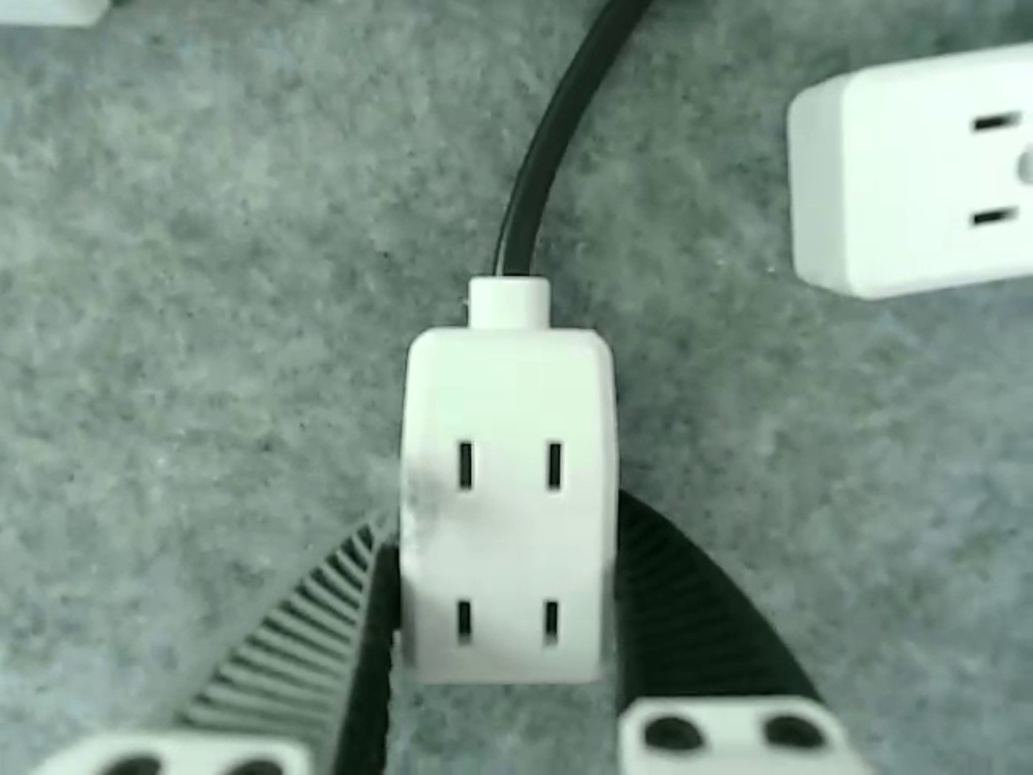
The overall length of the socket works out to 5.4 cm.
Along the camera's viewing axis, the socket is 9.6 cm out.
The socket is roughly 2.9 cm across.
